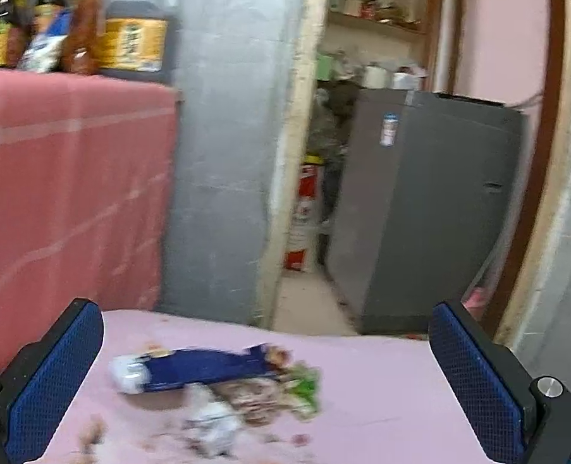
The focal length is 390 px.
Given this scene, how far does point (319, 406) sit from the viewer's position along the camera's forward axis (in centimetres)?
32.0

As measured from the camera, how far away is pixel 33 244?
0.851 ft

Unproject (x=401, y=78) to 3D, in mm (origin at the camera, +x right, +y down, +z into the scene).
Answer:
(622, -793, 1870)

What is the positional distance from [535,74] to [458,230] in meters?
0.644

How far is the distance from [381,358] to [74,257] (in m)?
0.337

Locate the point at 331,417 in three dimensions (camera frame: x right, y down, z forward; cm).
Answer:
(4.1, 16.0, 30.6)

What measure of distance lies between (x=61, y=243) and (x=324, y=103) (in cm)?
154.3

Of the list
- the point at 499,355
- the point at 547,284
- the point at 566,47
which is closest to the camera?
the point at 499,355

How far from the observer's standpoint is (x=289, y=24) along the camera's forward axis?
66.6cm

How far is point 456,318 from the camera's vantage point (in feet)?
0.327

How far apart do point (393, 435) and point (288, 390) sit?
99 millimetres

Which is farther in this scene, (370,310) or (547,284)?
(370,310)

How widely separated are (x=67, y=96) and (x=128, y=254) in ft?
1.007

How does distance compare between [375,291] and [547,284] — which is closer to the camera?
[547,284]

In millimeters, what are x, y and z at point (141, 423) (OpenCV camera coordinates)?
(-104, 146, 251)

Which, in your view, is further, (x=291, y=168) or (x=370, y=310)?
(x=370, y=310)

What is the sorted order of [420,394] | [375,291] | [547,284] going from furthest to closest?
1. [375,291]
2. [547,284]
3. [420,394]

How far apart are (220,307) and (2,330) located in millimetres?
616

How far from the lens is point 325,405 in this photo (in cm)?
32.0

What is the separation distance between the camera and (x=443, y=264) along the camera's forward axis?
1.276 metres

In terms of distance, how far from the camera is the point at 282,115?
0.724 meters

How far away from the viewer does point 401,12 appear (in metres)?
1.826

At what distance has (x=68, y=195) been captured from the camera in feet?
0.987
